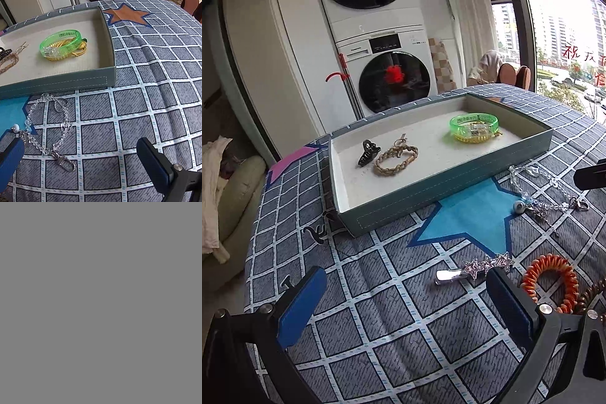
### Taking 100 mm as the threshold, is the point at (x=24, y=53) beyond it from the camera?
Yes.

### Report the point-to-point distance between the checked tablecloth near (x=170, y=105) and the shallow grey-green tray near (x=44, y=84). [millimeters] Digits only.
160

### how far is it the point at (x=24, y=53) to the point at (x=92, y=169)
[millimeters] Digits only.
256

